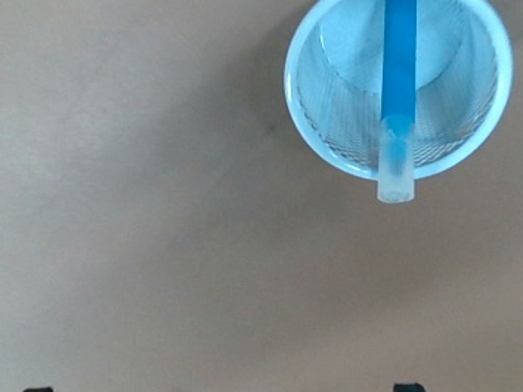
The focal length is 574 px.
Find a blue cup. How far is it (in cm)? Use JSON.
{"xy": [305, 110], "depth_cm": 25.6}
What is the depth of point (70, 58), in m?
0.36
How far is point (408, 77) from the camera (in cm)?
25.8
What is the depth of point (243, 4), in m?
0.33
